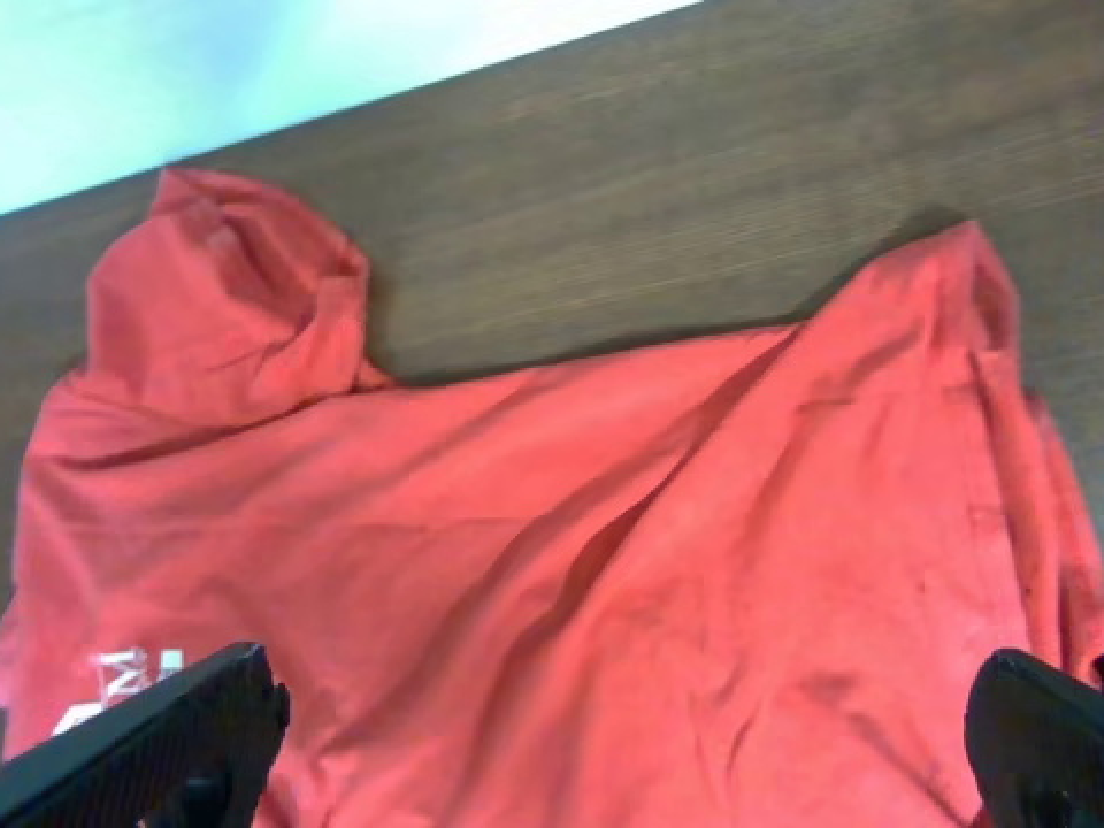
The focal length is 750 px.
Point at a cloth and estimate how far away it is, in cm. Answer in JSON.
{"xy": [633, 583], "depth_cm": 37.9}
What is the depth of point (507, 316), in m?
0.408
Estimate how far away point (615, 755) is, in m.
0.374
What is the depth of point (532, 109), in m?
0.412
